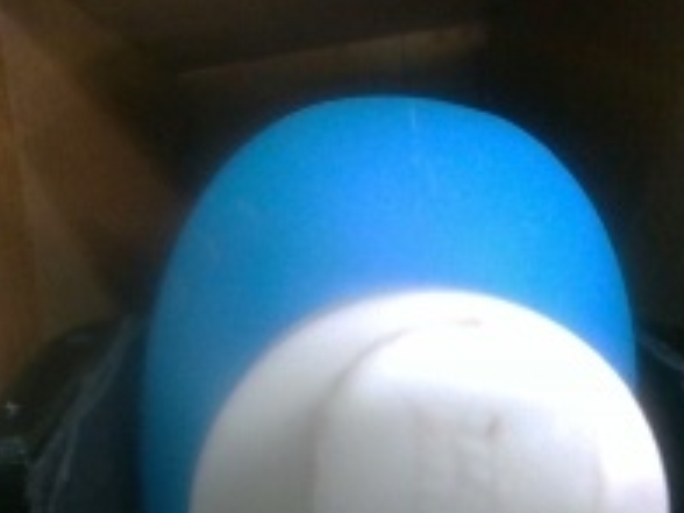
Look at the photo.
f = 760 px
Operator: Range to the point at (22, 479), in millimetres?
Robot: 61 millimetres
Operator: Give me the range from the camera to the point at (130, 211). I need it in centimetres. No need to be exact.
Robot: 15 centimetres
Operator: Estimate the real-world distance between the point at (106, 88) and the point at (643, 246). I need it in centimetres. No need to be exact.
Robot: 10 centimetres
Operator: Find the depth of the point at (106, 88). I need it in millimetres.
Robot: 145 millimetres
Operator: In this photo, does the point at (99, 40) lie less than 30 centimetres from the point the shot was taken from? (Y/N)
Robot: Y
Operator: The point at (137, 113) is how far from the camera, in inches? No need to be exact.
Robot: 7 inches
